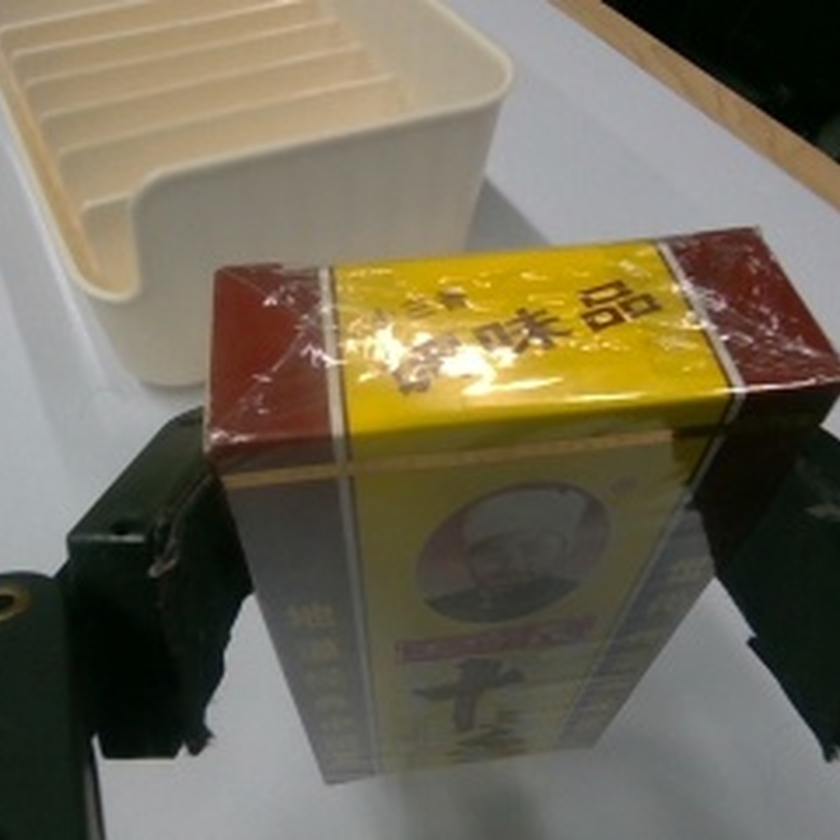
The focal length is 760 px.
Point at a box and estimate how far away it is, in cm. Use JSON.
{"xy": [505, 421], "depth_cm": 6.1}
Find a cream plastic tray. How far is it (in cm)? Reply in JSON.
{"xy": [302, 176], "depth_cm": 20.9}
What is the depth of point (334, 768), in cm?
15.5
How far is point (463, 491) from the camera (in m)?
0.07
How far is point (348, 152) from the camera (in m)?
0.21
